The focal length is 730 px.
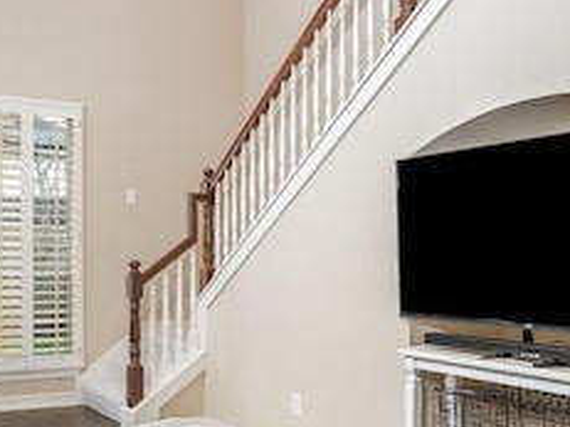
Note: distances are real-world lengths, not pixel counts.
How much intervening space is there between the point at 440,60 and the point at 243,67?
3.64 m

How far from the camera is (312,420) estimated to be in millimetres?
4169

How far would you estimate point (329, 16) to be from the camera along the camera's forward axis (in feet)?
14.3

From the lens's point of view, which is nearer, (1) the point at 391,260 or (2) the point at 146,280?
(1) the point at 391,260

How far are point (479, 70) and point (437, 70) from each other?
226 mm

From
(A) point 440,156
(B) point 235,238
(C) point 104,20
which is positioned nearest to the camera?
(A) point 440,156

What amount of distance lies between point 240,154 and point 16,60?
212 cm

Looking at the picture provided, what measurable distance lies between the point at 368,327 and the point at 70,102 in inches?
131

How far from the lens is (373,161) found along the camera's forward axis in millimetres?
3943

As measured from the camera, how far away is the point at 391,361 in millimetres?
3774

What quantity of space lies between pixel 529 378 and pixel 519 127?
1.33 meters

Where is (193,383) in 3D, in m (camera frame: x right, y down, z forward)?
(-0.65, 1.20, 5.06)

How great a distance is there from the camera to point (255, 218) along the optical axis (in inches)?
186

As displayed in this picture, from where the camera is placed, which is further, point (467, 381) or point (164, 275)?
point (164, 275)

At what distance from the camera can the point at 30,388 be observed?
5.49 metres

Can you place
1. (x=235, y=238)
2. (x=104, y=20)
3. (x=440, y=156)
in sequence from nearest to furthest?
(x=440, y=156)
(x=235, y=238)
(x=104, y=20)

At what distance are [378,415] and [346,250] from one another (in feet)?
2.84

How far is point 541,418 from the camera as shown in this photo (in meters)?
3.47

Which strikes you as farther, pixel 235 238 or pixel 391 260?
pixel 235 238

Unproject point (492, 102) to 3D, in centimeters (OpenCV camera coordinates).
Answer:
(82, -46, 342)

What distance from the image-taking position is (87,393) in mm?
5534

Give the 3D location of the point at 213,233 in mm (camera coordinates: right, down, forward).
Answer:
(-529, 143, 5233)

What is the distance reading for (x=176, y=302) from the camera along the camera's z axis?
549 centimetres
